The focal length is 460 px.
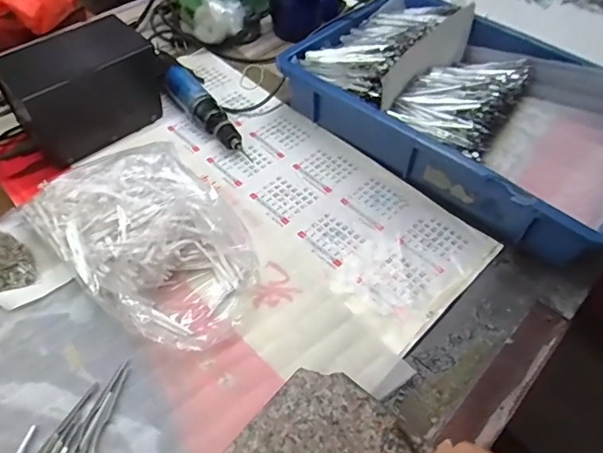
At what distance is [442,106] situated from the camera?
1.794 feet

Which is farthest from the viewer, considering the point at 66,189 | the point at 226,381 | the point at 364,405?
the point at 66,189

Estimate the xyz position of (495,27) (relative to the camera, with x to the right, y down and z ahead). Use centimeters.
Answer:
(27.5, -28.1, 66.2)

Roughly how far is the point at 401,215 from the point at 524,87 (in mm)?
291

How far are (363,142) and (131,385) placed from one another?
379 millimetres

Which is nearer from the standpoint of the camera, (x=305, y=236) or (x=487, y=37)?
(x=305, y=236)

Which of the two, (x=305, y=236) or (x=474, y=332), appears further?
(x=305, y=236)

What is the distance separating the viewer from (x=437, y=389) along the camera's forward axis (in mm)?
405

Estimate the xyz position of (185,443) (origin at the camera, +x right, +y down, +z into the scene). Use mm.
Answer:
(-96, 179, 372)

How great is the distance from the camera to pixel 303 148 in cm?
60.9

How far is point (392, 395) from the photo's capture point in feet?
1.317

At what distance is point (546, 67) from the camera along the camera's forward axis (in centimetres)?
63.0

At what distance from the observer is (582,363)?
3.642 ft

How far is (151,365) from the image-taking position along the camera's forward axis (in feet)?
1.356

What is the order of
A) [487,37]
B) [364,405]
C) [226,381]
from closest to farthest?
[364,405] → [226,381] → [487,37]

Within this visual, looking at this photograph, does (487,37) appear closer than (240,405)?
No

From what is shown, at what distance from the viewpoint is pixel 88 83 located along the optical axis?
24.56 inches

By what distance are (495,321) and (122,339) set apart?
361mm

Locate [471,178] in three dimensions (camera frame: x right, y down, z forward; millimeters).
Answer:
(180, -50, 488)

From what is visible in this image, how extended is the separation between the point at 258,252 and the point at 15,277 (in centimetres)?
24.3

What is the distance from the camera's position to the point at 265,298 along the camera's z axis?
459mm

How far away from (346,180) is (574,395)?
976 mm

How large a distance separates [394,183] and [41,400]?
0.429 meters
